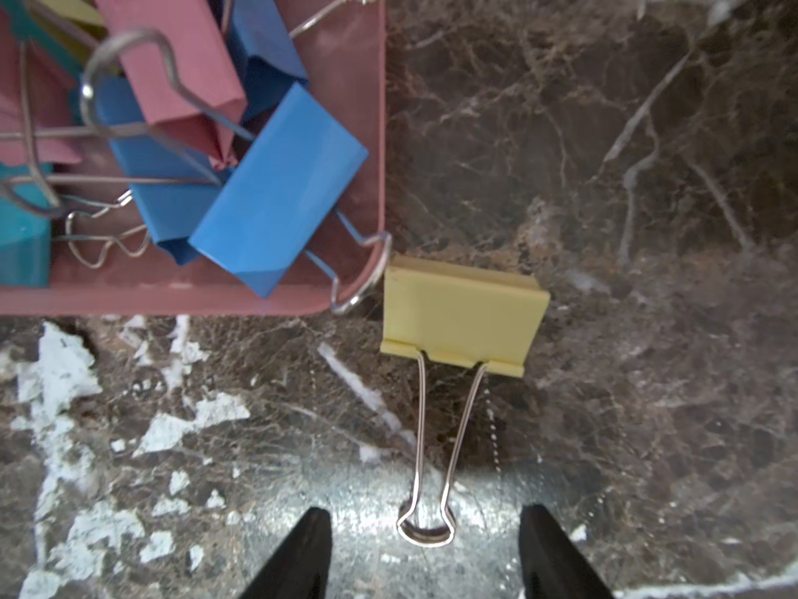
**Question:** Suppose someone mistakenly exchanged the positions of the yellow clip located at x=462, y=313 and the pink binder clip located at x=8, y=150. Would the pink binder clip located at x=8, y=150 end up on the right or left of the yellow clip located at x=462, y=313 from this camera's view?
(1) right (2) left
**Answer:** (1)

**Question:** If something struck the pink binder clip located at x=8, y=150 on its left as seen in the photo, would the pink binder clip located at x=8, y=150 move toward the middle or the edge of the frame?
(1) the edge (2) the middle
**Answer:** (2)

